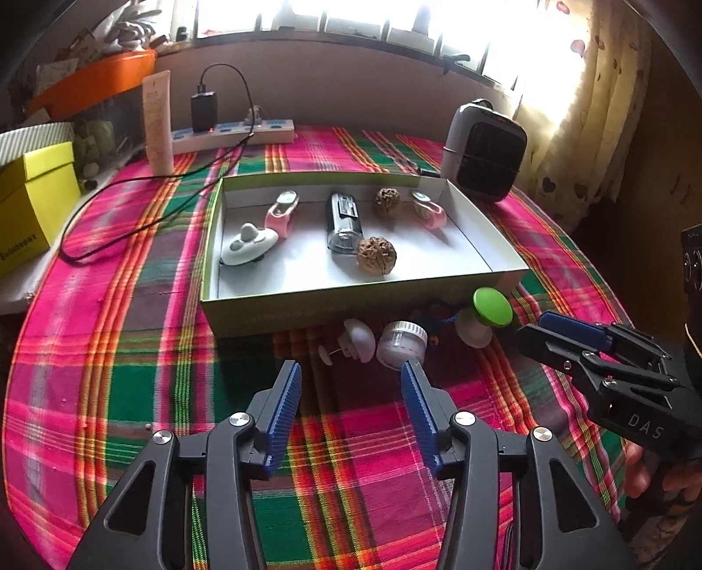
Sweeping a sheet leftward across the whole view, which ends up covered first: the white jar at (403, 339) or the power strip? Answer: The white jar.
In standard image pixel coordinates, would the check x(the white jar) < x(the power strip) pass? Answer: No.
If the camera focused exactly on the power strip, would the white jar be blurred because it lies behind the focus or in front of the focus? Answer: In front of the focus.
